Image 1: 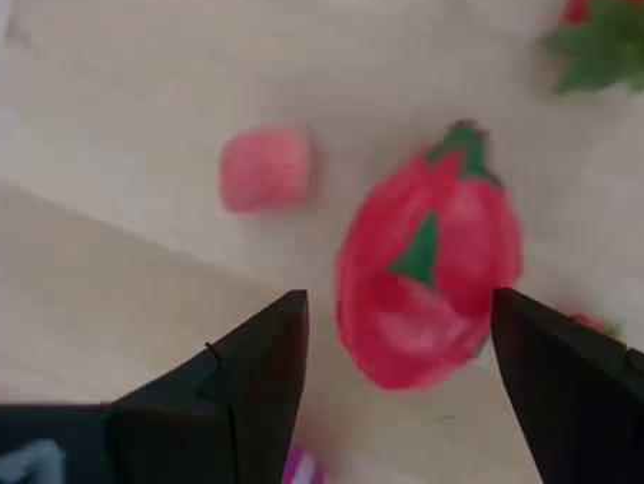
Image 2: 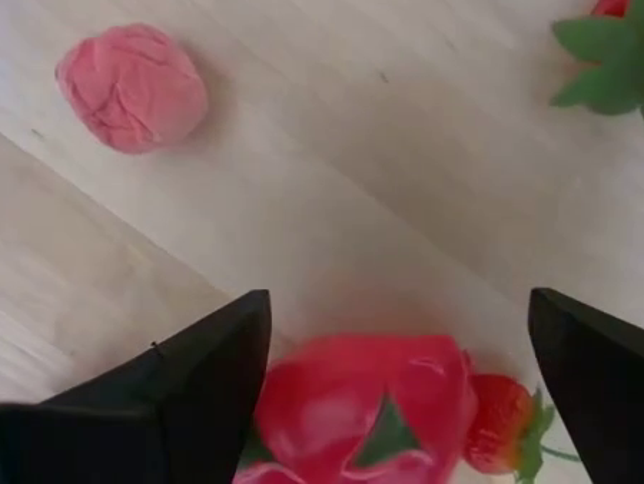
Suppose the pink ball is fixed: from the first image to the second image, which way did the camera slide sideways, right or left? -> Right
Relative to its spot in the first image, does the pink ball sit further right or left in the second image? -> Left
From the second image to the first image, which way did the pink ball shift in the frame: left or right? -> Right
